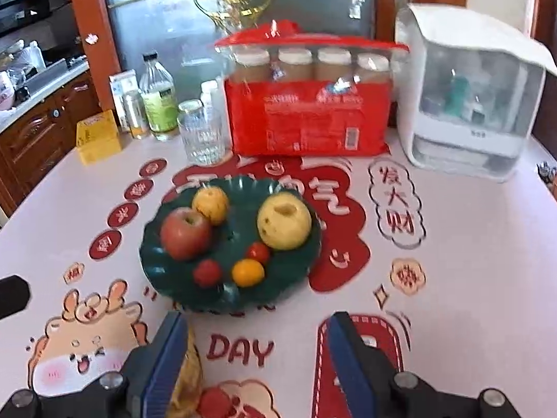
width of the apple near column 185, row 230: 3 in
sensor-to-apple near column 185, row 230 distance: 15 in
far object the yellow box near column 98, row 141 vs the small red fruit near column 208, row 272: The yellow box
